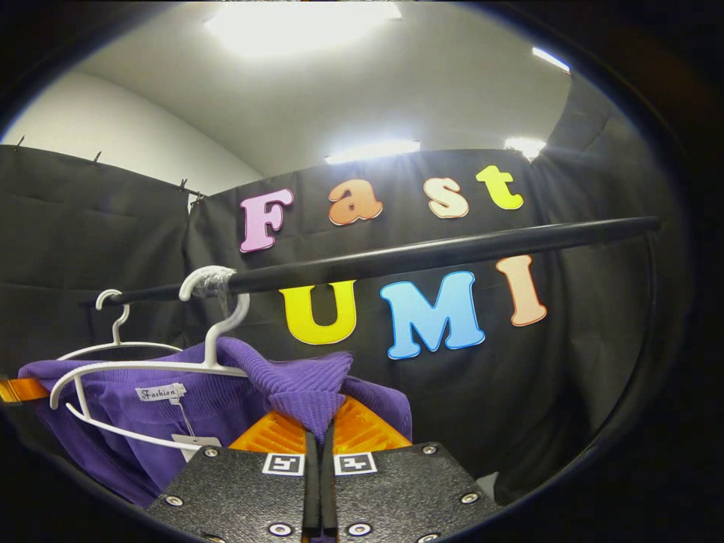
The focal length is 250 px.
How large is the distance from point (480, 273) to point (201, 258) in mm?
1259

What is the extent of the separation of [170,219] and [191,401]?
1.327 metres

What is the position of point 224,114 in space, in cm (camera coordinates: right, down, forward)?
(-129.1, -187.2, 167.4)

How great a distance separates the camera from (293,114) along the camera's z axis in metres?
1.997

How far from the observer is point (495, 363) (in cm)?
76.8

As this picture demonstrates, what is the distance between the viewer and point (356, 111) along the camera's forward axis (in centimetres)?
211.8

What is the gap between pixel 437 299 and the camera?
2.857 ft

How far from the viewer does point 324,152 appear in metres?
2.855

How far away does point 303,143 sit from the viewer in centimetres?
256.8

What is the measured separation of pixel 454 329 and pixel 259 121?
2.747 m

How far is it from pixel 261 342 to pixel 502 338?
96.9 cm

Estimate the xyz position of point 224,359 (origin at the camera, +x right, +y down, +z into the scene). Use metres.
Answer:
(-0.110, 0.083, 0.163)

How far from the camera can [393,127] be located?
96.91 inches

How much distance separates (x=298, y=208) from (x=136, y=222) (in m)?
0.841

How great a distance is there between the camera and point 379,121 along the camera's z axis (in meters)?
2.338

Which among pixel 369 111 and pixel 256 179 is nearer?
pixel 369 111

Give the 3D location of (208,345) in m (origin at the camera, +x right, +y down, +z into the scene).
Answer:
(-0.118, 0.067, 0.153)

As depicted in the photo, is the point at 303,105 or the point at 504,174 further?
the point at 303,105

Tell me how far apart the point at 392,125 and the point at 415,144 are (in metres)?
0.471

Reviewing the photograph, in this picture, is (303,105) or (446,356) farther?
(303,105)

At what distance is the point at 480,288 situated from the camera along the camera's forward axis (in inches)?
33.75

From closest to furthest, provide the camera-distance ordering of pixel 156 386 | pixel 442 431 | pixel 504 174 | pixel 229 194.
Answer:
pixel 156 386
pixel 442 431
pixel 504 174
pixel 229 194

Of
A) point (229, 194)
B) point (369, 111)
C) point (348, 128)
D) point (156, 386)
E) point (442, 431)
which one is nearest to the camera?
point (156, 386)
